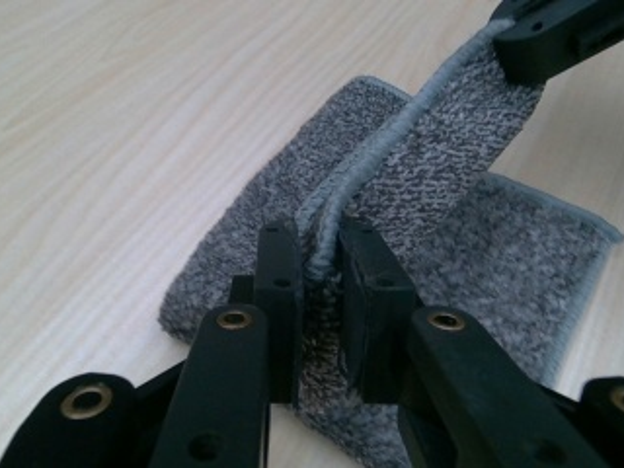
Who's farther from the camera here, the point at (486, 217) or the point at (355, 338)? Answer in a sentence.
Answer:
Between the point at (355, 338) and the point at (486, 217), the one that lies farther from the camera is the point at (486, 217).
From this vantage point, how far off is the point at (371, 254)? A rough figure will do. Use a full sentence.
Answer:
The distance between the camera and the point at (371, 254) comes out to 9 centimeters.
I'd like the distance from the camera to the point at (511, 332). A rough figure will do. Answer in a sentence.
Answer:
By my estimate, the point at (511, 332) is 18 centimeters from the camera.
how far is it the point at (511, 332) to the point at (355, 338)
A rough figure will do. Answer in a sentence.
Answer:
The estimated distance from the point at (355, 338) to the point at (511, 332) is 12 centimeters.
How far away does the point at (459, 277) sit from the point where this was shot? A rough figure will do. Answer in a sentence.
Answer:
The photo places the point at (459, 277) at a depth of 19 centimeters.
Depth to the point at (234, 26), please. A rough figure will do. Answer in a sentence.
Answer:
The distance from the camera to the point at (234, 26) is 28 centimeters.
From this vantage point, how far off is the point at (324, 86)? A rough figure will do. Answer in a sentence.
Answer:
Seen from the camera, the point at (324, 86) lies at a depth of 25 centimeters.
